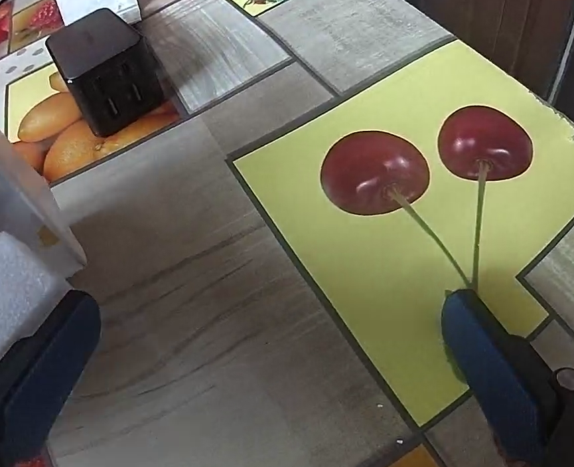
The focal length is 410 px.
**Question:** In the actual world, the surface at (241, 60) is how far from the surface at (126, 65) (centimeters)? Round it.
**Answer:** 6

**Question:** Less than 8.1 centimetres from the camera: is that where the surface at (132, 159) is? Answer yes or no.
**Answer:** No

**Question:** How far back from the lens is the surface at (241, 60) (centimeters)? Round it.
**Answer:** 19

